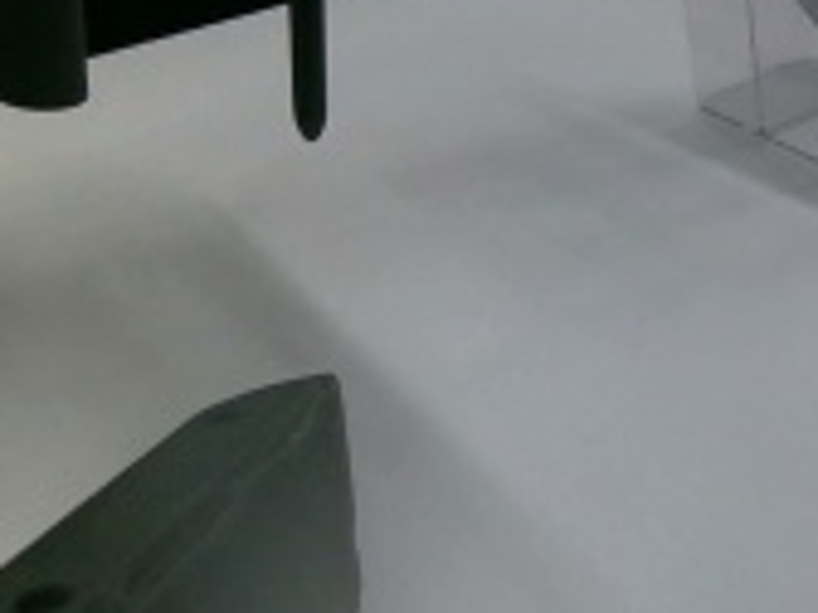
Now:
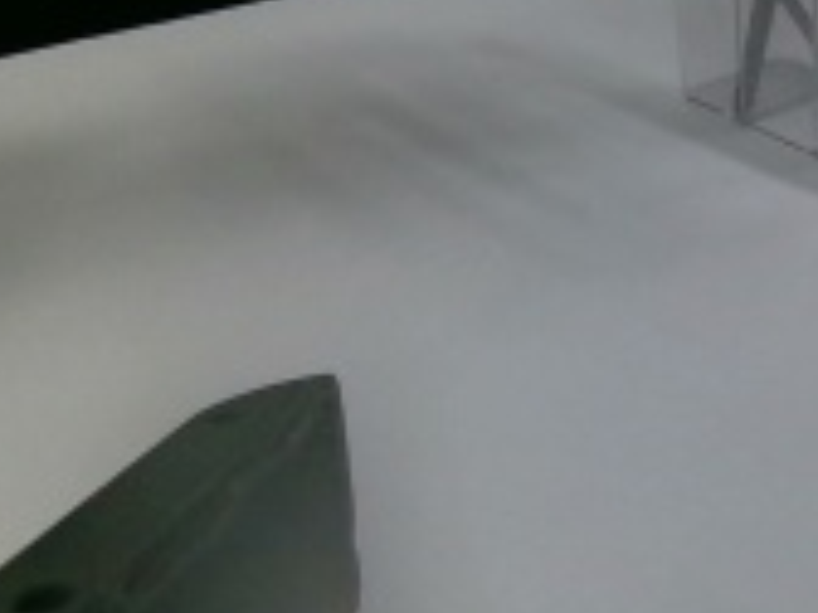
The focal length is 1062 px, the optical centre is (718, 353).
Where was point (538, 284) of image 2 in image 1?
[542, 328]
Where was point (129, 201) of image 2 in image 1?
[121, 242]
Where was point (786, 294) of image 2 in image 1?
[809, 334]
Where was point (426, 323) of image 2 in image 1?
[423, 376]
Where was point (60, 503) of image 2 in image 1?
hidden
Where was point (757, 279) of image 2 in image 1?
[777, 317]
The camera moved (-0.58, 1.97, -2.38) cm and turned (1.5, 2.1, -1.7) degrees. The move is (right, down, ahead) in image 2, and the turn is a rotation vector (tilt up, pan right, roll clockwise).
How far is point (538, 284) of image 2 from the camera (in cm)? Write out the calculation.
Same point in image 1: (542, 328)
Lens distortion: small
With the camera's turn undone = (542, 328) rotated by (-1.5, -2.1, 1.7) degrees = (502, 350)
Parallax in y = 350 − 284 = 66 px
Pixels from centre = 350 − 353 = -3 px
Depth = (focal length × move down − pixels from centre × move ahead) ÷ parallax = (1062 × 1.97 − (-3) × (-2.38)) ÷ 66 = (2092.14 − 7.14) ÷ 66 = 2085 ÷ 66 = 31.6 cm
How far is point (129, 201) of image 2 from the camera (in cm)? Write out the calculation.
Same point in image 1: (121, 242)
Lens distortion: small
With the camera's turn undone = (121, 242) rotated by (-1.5, -2.1, 1.7) degrees = (74, 249)
Parallax in x = 74 − 129 = -55 px
Pixels from centre = 74 − 718 = -644 px
Depth = (focal length × move right − pixels from centre × move ahead) ÷ parallax = (1062 × (-0.58) − (-644) × (-2.38)) ÷ (-55) = (-615.96 − 1532.72) ÷ (-55) = -2148.68 ÷ (-55) = 39.1 cm
